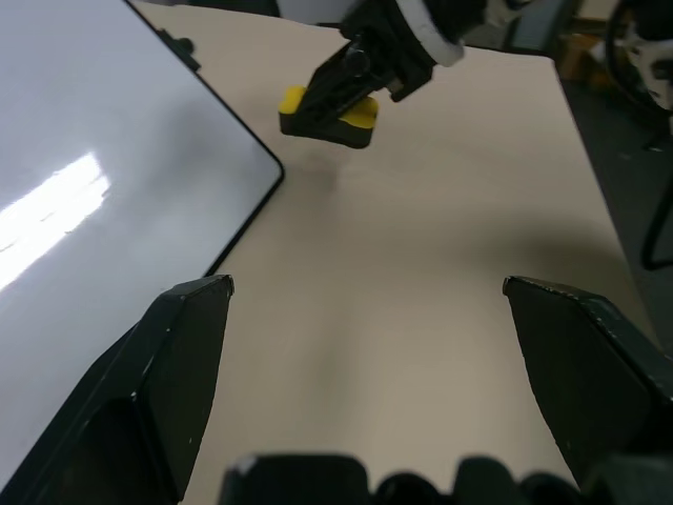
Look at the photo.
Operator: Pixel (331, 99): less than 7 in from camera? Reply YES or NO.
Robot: NO
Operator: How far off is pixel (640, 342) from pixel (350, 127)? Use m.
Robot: 0.222 m
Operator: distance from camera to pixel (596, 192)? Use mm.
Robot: 324 mm
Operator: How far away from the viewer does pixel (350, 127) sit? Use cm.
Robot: 26.3 cm
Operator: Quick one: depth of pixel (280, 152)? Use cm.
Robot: 31.9 cm
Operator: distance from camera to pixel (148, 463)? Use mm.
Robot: 64 mm
